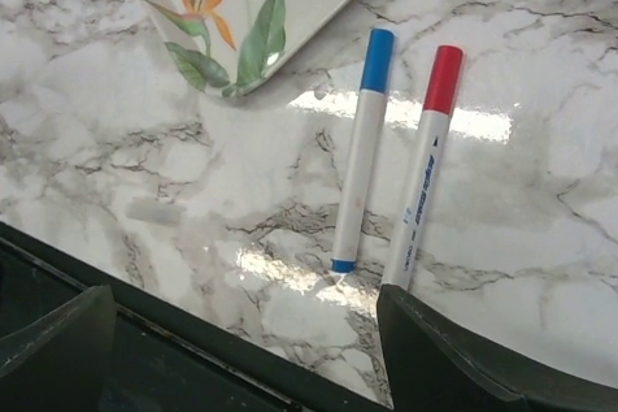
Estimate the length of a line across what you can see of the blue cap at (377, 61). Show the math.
Physical size ≈ 2.9 cm
Opposite edges: (373, 89), (383, 31)
Size in the image = √((383 − 373)² + (89 − 31)²) = 59 px
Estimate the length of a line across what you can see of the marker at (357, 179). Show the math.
Physical size ≈ 12.1 cm
Opposite edges: (341, 271), (385, 30)
Size in the image = √((385 − 341)² + (271 − 30)²) = 245 px
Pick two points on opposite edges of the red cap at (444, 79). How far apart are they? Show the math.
Physical size ≈ 3.0 cm
Opposite edges: (437, 111), (453, 45)
Size in the image = √((453 − 437)² + (111 − 45)²) = 68 px
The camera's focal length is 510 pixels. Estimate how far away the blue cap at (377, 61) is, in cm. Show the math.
Distance = focal length × physical size / size in the image = 510 × 2.9 / 59 = 25.1 cm
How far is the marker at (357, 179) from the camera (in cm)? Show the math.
Distance = focal length × physical size / size in the image = 510 × 12.1 / 245 = 25.2 cm
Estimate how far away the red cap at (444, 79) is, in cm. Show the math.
Distance = focal length × physical size / size in the image = 510 × 3.0 / 68 = 22.5 cm
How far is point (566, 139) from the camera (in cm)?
21.4
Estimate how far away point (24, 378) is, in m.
0.09
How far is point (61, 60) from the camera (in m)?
0.40
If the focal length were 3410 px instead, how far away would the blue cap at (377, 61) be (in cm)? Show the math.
Distance = focal length × physical size / size in the image = 3410 × 2.9 / 59 = 167.6 cm
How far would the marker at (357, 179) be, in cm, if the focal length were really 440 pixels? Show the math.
Distance = focal length × physical size / size in the image = 440 × 12.1 / 245 = 21.7 cm
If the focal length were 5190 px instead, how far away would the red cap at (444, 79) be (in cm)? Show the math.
Distance = focal length × physical size / size in the image = 5190 × 3.0 / 68 = 229.0 cm
